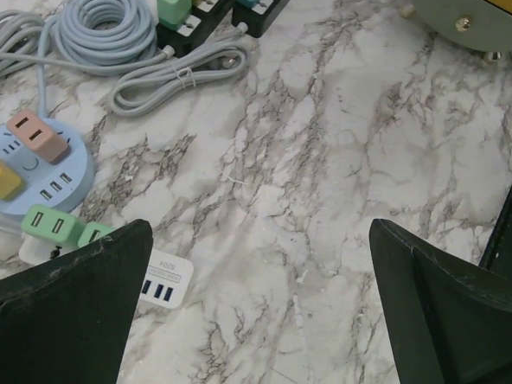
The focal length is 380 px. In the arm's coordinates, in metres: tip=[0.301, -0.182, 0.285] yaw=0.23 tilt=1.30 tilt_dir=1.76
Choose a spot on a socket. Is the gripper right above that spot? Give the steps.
Socket: pixel (59, 182)
Where the gripper would land: (230, 305)
Gap right in the image: about -0.181 m
Gap up in the image: about 0.110 m
Image right, in the arm's axes = (cos(yaw), sin(yaw)) = (cos(0.23), sin(0.23)) = (0.974, 0.228)
Image up, in the arm's axes = (-sin(yaw), cos(yaw)) = (-0.228, 0.974)
Move = gap right * image right + gap up * image up = -0.181 * (0.974, 0.228) + 0.110 * (-0.228, 0.974) = (-0.201, 0.066) m
Goal = tip + move = (0.301, -0.182) + (-0.201, 0.066) = (0.100, -0.116) m
Distance to move = sqrt((-0.201)^2 + 0.066^2) = 0.212 m
Lined up (within 0.02 m)? 0.212 >= 0.02, so no
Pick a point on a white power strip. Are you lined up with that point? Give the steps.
White power strip: pixel (168, 275)
Where the gripper would land: (230, 305)
Gap right in the image: about -0.063 m
Gap up in the image: about 0.023 m
Image right, in the arm's axes = (cos(yaw), sin(yaw)) = (cos(0.23), sin(0.23)) = (0.974, 0.228)
Image up, in the arm's axes = (-sin(yaw), cos(yaw)) = (-0.228, 0.974)
Move = gap right * image right + gap up * image up = -0.063 * (0.974, 0.228) + 0.023 * (-0.228, 0.974) = (-0.067, 0.008) m
Goal = tip + move = (0.301, -0.182) + (-0.067, 0.008) = (0.234, -0.174) m
Distance to move = sqrt((-0.067)^2 + 0.008^2) = 0.067 m
Lined up (within 0.02 m)? 0.067 >= 0.02, so no
